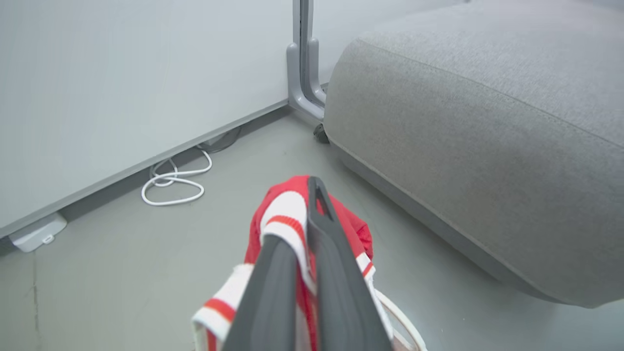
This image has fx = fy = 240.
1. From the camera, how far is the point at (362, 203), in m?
0.578 meters
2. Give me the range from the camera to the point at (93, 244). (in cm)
48.4 centimeters
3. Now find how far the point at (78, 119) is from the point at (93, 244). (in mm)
262 millimeters
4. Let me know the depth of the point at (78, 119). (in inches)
16.6 inches
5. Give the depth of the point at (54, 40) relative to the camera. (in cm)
34.3 centimeters
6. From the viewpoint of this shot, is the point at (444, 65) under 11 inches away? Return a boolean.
false
